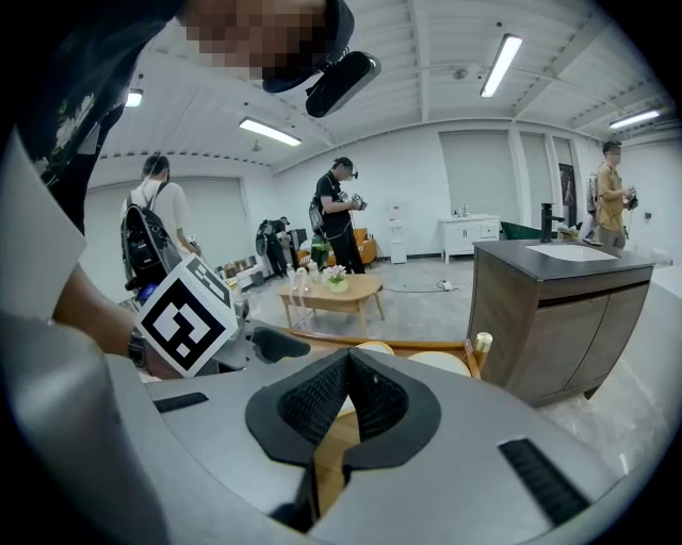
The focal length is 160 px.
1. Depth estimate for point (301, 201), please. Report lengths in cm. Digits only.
373
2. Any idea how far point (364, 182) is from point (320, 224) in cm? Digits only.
213
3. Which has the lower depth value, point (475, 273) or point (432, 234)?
point (475, 273)
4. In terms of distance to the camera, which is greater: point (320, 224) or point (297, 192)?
point (297, 192)
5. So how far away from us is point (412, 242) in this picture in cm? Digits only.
313
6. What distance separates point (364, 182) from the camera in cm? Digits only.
308
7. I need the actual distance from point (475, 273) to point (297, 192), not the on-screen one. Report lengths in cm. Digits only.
407
